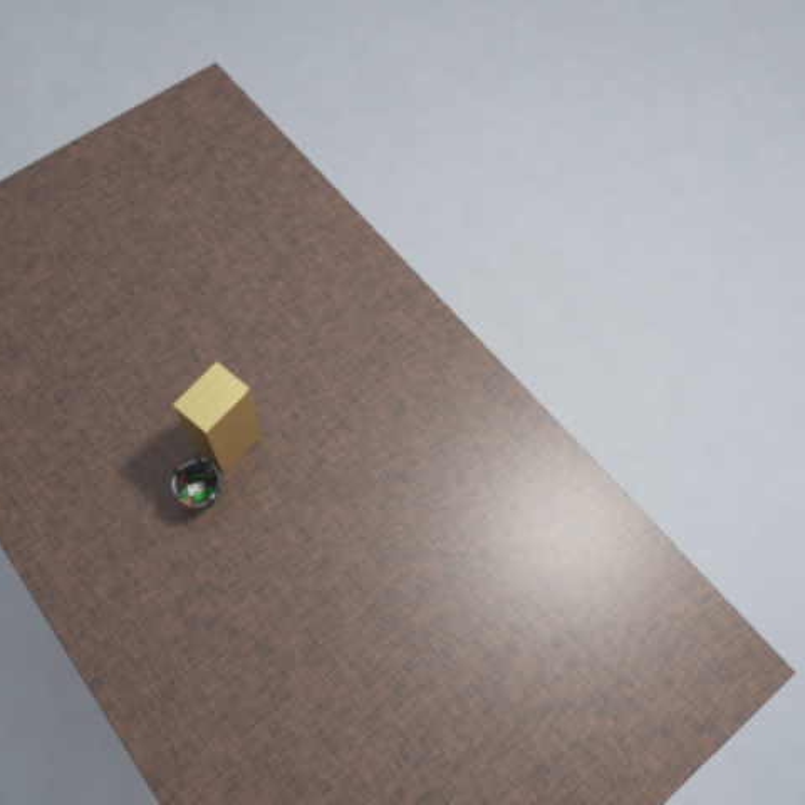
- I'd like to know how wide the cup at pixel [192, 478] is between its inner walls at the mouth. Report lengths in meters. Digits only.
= 0.06
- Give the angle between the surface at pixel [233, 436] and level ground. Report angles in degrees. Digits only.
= 90
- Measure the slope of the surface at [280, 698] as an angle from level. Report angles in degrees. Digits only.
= 0
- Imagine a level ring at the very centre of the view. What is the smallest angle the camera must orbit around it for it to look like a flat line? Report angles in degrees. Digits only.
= 66
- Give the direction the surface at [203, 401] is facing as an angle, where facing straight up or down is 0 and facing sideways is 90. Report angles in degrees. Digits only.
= 0
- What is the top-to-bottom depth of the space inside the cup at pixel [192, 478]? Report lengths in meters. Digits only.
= 0.05
